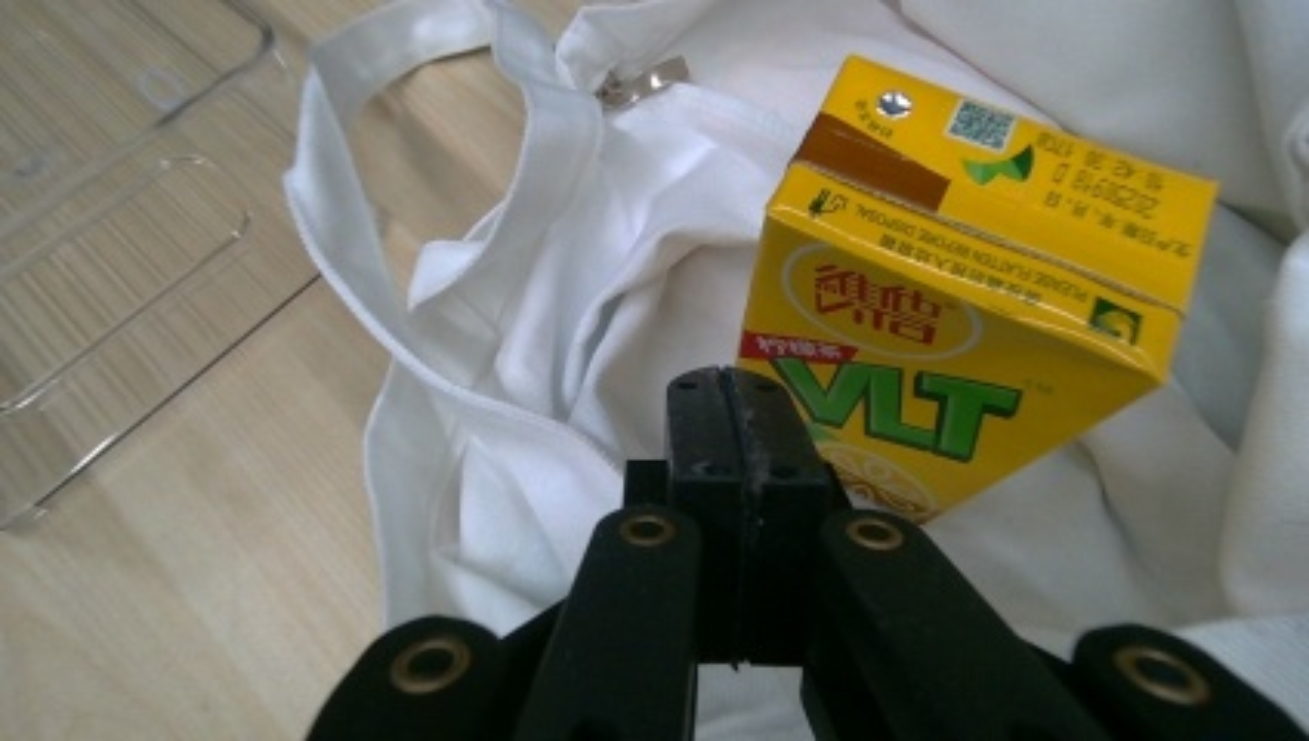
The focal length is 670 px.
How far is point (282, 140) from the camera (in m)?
0.259
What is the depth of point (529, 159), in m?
0.171
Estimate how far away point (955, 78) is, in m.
0.213
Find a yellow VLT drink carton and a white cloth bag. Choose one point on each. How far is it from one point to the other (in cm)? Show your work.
Yellow VLT drink carton: pixel (980, 245), depth ≈ 10.4 cm
White cloth bag: pixel (578, 301), depth ≈ 20.0 cm
Offset in the image plane ≈ 7.3 cm
Depth offset = 20.0 - 10.4 = 9.6 cm
Total distance = √(offset in the image plane² + depth offset²) = √(7.3² + 9.6²) = 12.1 cm
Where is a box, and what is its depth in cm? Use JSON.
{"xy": [152, 254], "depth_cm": 24.2}
